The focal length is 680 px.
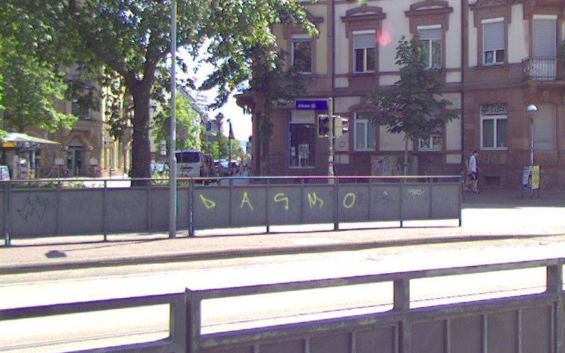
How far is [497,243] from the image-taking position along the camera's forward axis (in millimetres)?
11144

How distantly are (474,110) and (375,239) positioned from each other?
2106 cm

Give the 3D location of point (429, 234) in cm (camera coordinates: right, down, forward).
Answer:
(258, 96, 1173)

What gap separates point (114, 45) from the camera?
71.3 ft

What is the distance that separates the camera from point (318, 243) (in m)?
10.9

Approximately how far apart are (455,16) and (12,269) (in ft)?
86.4

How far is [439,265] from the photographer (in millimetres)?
8911

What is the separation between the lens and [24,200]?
35.9ft

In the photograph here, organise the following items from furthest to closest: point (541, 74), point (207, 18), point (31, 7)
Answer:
point (541, 74)
point (207, 18)
point (31, 7)

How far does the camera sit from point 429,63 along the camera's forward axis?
3172 centimetres

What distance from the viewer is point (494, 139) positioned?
100 feet

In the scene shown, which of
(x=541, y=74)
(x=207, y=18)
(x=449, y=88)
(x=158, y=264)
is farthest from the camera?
(x=449, y=88)

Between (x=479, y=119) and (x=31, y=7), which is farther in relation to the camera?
(x=479, y=119)

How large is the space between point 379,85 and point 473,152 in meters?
6.13

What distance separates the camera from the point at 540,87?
29.0m

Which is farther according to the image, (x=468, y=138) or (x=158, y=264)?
(x=468, y=138)

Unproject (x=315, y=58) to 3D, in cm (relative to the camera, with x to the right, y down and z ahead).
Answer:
(172, -574, 3414)

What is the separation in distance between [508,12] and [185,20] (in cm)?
1616

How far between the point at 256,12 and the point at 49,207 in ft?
30.8

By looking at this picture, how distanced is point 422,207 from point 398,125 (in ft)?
63.4

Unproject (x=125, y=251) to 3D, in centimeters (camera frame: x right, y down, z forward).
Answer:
(-214, 100, 966)

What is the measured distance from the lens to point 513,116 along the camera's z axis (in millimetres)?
29281

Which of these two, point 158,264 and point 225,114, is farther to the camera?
point 225,114
